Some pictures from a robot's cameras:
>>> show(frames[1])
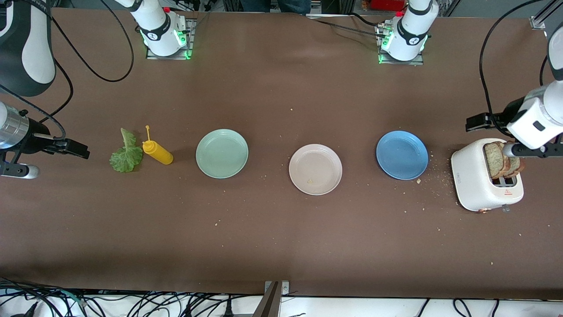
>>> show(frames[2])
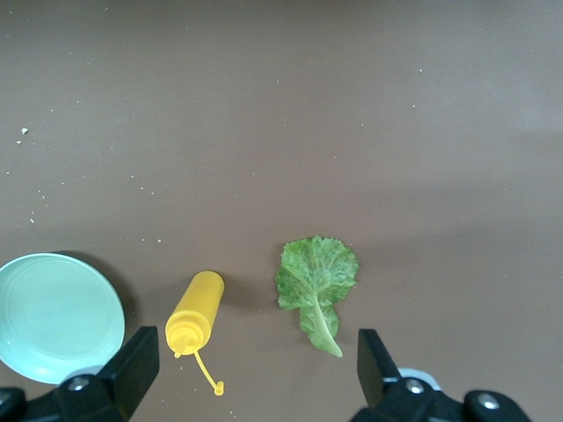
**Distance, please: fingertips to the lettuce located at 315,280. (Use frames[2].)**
About 31.9 centimeters straight-line.

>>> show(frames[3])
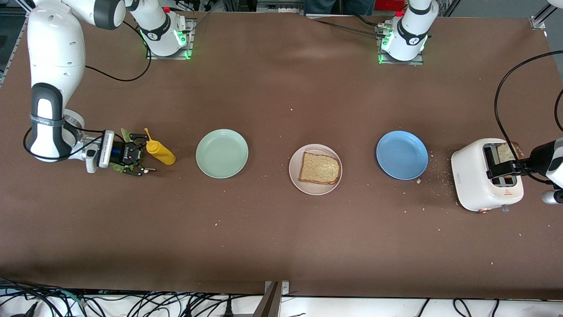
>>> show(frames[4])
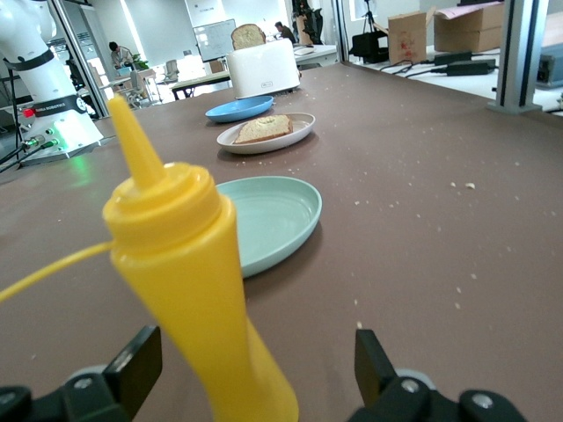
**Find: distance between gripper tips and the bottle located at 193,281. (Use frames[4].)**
The fingertips are 7.8 centimeters from the bottle located at 193,281.

